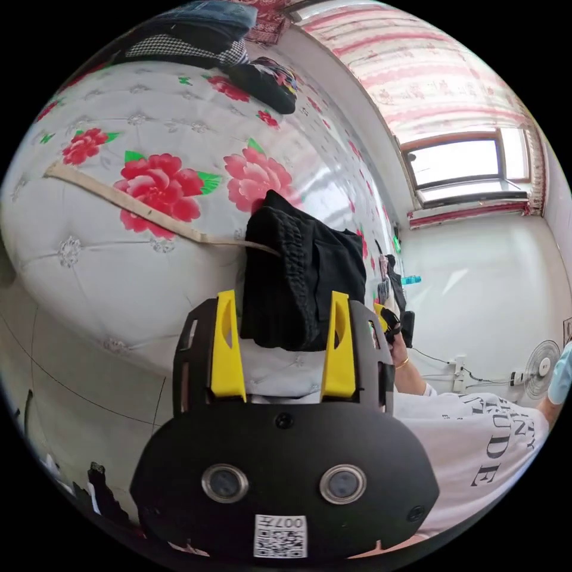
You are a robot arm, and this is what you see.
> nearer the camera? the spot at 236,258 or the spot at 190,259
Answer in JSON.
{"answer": "spot at 190,259"}
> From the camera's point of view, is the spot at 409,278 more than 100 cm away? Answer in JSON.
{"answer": true}
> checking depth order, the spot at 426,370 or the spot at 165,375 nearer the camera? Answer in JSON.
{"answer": "spot at 165,375"}
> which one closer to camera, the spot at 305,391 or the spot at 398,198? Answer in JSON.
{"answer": "spot at 305,391"}
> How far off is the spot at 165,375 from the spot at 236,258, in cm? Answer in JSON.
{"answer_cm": 19.5}
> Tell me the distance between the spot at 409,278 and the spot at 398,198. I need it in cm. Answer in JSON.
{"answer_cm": 108.4}
